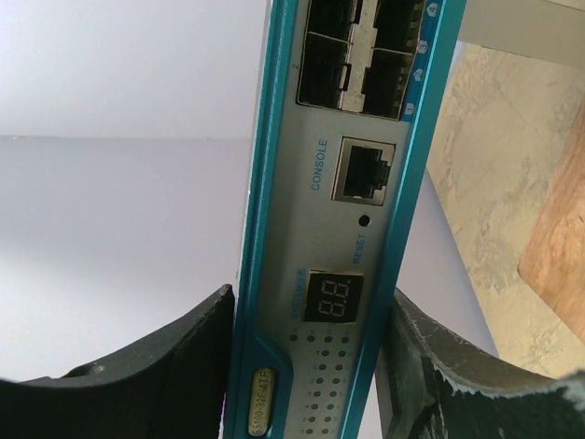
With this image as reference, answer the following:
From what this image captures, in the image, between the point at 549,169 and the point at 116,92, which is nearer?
the point at 549,169

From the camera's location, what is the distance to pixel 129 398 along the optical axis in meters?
0.06

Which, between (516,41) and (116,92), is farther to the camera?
(116,92)

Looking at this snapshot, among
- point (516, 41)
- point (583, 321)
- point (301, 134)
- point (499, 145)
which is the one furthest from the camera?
point (499, 145)

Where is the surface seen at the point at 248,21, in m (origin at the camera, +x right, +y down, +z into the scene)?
(-0.060, -0.276, 0.566)

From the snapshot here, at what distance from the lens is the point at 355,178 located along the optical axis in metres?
0.10

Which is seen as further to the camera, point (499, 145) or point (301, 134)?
point (499, 145)

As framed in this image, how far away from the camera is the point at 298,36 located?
85 millimetres

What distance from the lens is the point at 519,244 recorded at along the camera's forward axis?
1.519 ft

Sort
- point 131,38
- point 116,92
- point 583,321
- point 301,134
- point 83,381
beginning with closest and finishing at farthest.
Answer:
point 83,381 < point 301,134 < point 583,321 < point 131,38 < point 116,92

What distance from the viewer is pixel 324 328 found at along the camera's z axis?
0.11 m

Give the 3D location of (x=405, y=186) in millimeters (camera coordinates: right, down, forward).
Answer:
(28, -8, 99)

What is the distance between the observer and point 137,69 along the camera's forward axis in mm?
622

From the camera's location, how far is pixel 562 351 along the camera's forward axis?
0.40 meters

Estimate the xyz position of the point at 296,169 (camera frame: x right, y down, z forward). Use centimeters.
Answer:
(0.1, -1.2, 9.6)

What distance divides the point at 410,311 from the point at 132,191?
2.059 ft

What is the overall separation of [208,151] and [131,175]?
130 mm

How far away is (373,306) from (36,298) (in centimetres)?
57.8

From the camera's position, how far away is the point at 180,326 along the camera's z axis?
10.2cm

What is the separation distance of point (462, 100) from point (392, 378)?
1.841 ft

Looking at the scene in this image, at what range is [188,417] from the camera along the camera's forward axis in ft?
0.30

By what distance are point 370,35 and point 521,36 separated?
0.554 feet
